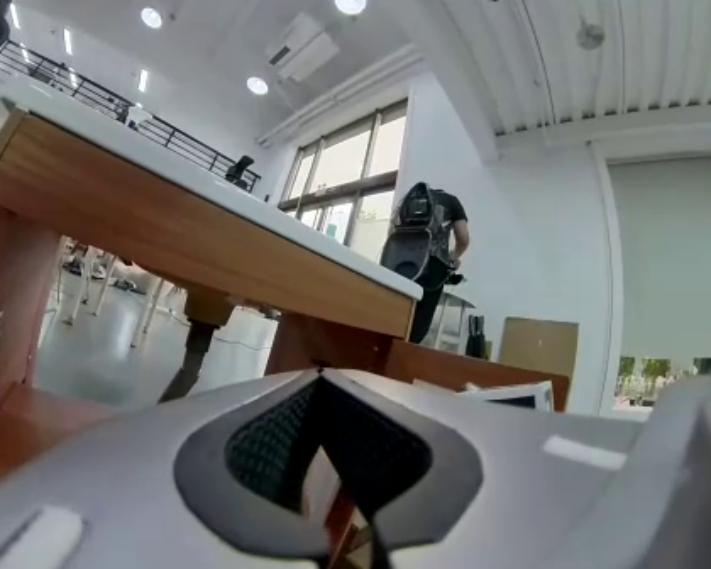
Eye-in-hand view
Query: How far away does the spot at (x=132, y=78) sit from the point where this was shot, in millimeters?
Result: The camera is 3549 mm from the spot at (x=132, y=78).
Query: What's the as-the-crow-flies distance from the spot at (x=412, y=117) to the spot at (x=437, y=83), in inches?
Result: I get 28.7 in.
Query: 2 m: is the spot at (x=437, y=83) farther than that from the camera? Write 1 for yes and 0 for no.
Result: 1
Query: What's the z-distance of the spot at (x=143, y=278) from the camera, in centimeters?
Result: The depth is 218.0 cm.
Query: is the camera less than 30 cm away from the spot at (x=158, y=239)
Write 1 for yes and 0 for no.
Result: 1
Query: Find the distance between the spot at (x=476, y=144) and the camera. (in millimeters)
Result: The spot at (x=476, y=144) sits about 2318 mm away.
